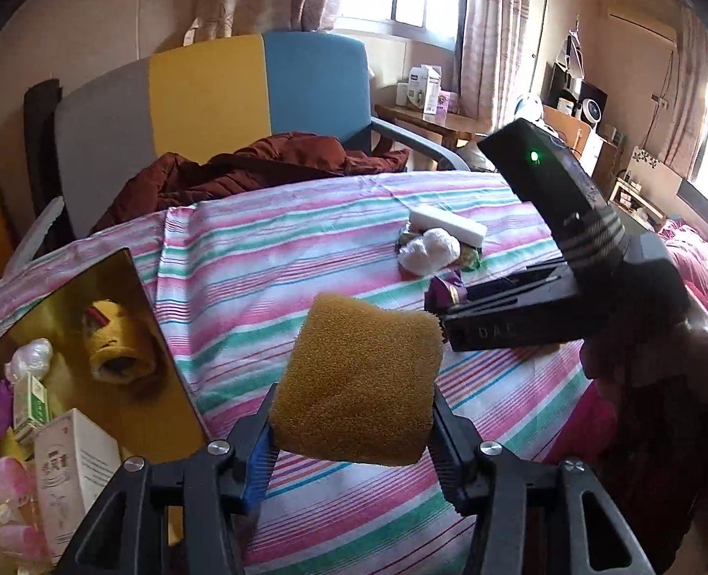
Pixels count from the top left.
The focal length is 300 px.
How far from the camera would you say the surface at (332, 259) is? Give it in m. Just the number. 0.329
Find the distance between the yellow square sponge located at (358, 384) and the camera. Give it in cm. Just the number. 9.3
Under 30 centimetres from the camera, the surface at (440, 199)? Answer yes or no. No.
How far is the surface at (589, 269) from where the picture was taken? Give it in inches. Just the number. 3.7
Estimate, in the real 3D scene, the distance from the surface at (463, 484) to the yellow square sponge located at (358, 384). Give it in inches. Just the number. 1.8
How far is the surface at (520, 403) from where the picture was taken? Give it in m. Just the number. 0.204
